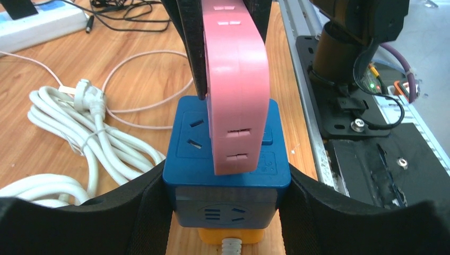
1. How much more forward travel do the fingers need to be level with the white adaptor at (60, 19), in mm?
Around 270 millimeters forward.
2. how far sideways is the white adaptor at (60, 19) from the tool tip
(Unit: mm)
Looks like 267 millimeters to the left.
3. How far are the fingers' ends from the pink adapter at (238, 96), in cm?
9.2 centimeters from the fingertips.
